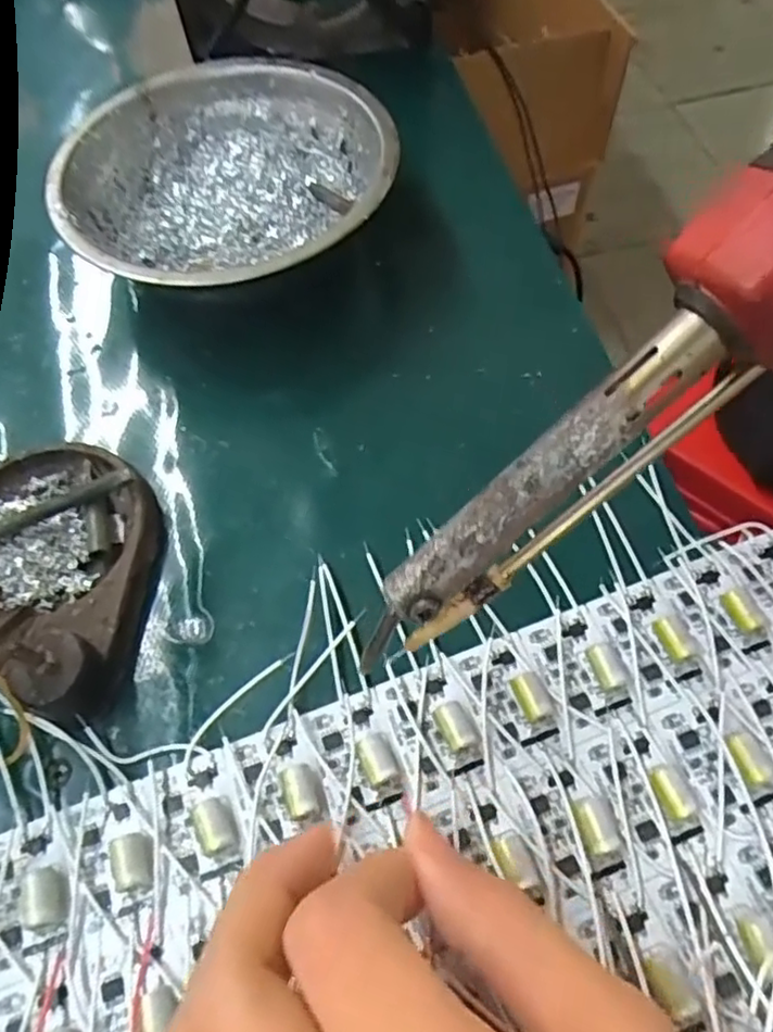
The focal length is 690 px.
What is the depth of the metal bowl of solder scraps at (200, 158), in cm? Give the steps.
Opposite edges: (48, 218), (393, 120)
True span ≈ 14.5 cm
Span in pixels = √((393 − 48)² + (218 − 120)²) = 359 px
Depth = focal length × true span ÷ span in pixels = 690 × 14.5 ÷ 359 = 27.9 cm
